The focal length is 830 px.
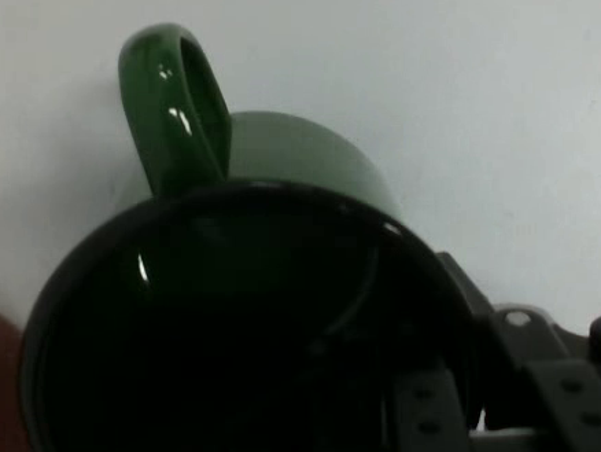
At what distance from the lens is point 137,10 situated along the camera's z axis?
0.242m

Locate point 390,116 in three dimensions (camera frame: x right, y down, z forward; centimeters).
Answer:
(2.6, -3.2, 24.1)

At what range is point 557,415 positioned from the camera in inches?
4.49

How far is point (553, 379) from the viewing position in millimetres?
123

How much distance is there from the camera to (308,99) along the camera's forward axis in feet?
0.792

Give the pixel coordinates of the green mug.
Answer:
(249, 341)

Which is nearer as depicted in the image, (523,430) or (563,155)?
(523,430)

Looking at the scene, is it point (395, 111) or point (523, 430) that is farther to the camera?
point (395, 111)

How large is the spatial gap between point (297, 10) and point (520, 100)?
0.069m

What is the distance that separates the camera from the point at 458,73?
9.39 inches

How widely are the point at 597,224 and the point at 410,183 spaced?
54mm

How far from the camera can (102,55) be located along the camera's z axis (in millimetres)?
244

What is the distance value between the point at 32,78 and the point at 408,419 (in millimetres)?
179

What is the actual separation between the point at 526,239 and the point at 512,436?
0.130 metres

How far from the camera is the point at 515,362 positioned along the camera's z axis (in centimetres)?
13.5

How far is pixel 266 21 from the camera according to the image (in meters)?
0.241

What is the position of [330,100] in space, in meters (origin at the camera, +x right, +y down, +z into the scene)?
(0.009, -0.037, 0.241)
